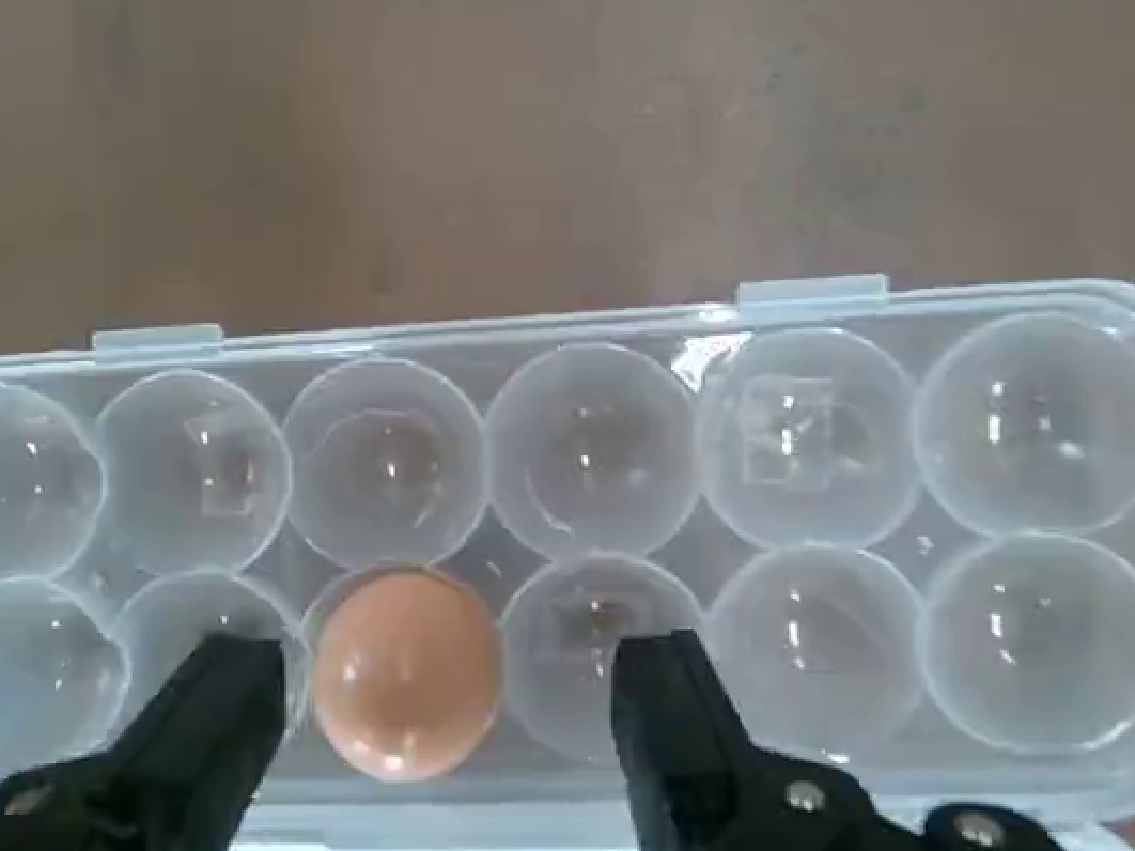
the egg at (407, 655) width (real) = 4.1 centimeters.
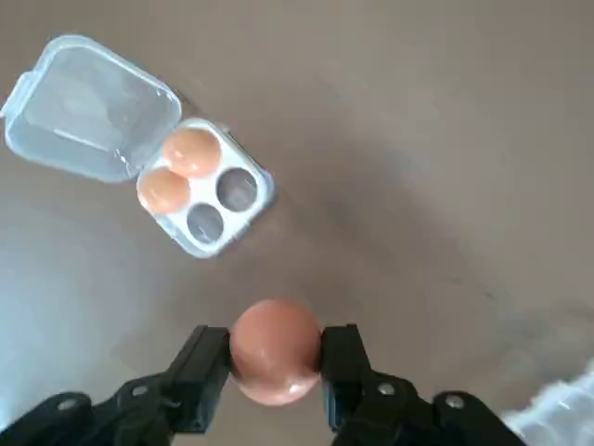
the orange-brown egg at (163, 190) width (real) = 4.4 centimeters.
